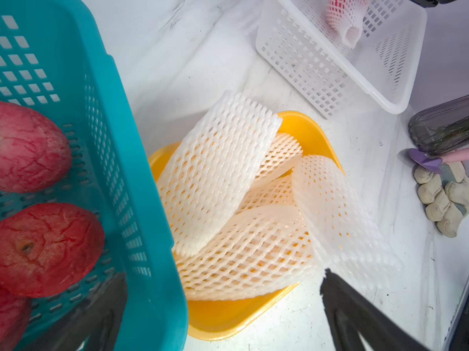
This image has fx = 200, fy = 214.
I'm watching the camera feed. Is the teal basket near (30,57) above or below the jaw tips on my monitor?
above
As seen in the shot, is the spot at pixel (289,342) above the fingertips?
no
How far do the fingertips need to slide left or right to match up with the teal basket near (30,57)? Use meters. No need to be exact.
left: 0.17 m
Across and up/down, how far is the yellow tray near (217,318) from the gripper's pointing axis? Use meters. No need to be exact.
left: 0.01 m, then down: 0.09 m
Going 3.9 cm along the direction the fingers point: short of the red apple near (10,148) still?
yes
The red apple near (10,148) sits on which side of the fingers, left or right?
left
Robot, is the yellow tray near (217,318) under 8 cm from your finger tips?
no
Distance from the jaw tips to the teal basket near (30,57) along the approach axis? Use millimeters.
128 mm
